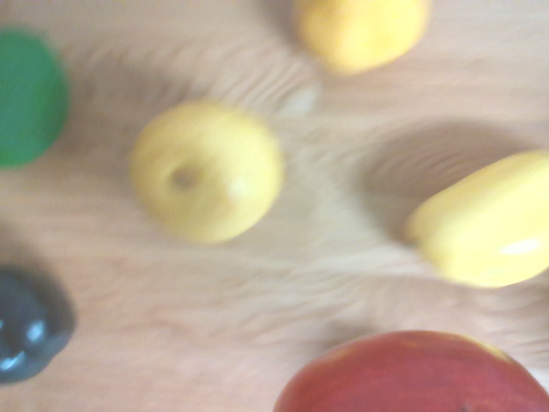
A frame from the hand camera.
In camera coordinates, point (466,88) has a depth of 31.4 cm.
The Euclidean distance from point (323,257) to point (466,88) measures 13.5 cm.
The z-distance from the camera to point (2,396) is 37.1 cm.
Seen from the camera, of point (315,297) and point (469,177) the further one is point (315,297).
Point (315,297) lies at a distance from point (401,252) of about 6.3 cm.
